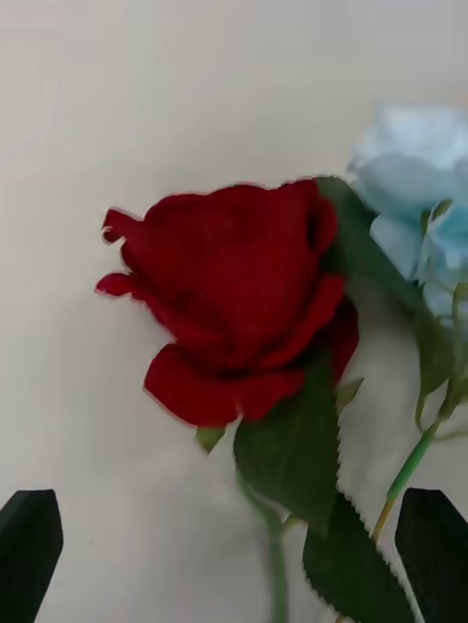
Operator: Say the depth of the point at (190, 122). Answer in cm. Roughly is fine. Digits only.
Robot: 17
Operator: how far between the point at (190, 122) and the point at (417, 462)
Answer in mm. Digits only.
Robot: 193
